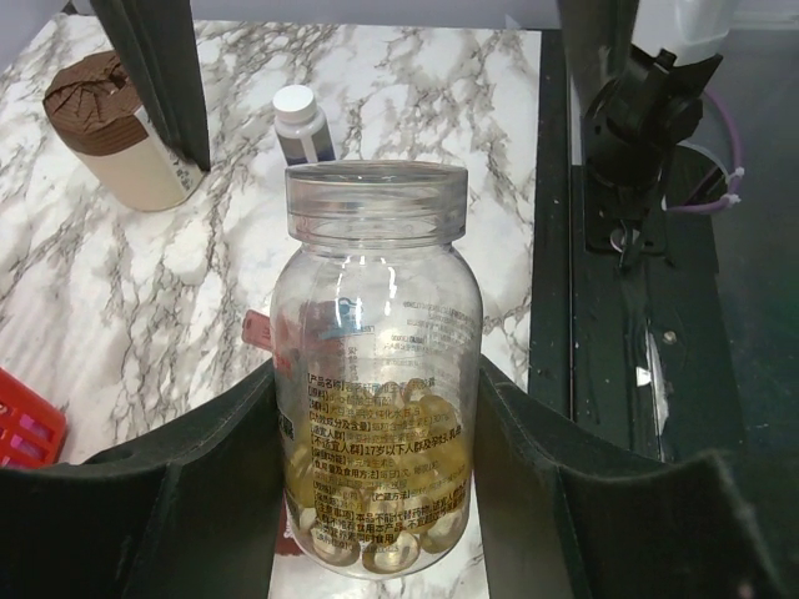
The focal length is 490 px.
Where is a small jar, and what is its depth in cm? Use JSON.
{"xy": [378, 306], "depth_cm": 10.1}
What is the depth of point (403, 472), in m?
0.105
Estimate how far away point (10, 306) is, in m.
0.459
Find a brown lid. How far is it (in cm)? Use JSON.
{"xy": [93, 100], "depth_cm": 42.3}
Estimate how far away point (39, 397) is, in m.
0.354
